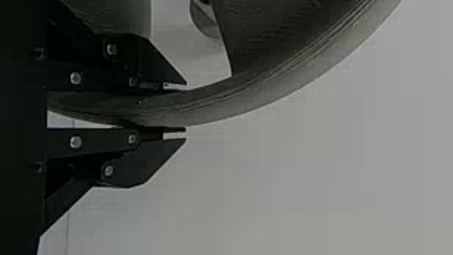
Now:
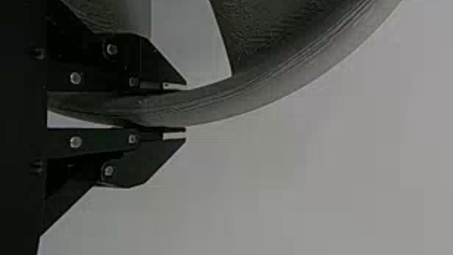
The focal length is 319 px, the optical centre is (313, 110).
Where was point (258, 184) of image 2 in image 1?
[248, 196]
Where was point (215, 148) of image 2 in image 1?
[219, 170]
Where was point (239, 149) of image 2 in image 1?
[236, 171]
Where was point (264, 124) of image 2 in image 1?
[254, 154]
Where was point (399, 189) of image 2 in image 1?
[343, 199]
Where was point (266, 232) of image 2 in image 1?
[253, 229]
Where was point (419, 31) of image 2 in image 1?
[358, 96]
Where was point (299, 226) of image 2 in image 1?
[276, 225]
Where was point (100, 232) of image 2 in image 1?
[129, 232]
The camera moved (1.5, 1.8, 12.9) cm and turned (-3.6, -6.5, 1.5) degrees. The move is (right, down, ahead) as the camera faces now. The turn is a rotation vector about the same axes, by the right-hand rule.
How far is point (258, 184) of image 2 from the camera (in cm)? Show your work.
In image 1: (248, 196)
Lens distortion: small
With the camera's turn undone = (248, 196) rotated by (3.6, 6.5, -1.5) degrees = (288, 175)
Shift in x = 288 − 258 = 30 px
Pixels from centre = 288 − 313 = -25 px
Depth = (focal length × move right − pixels from centre × move ahead) / shift = (319 × 1.5 − (-25) × 12.9) / 30 = (478.5 − (-322.5)) / 30 = 801 / 30 = 26.7 cm
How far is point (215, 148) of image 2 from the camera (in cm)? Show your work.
In image 1: (219, 170)
Lens distortion: small
With the camera's turn undone = (219, 170) rotated by (3.6, 6.5, -1.5) degrees = (259, 150)
Shift in x = 259 − 215 = 44 px
Pixels from centre = 259 − 313 = -54 px
Depth = (focal length × move right − pixels from centre × move ahead) / shift = (319 × 1.5 − (-54) × 12.9) / 44 = (478.5 − (-696.6)) / 44 = 1175.1 / 44 = 26.7 cm
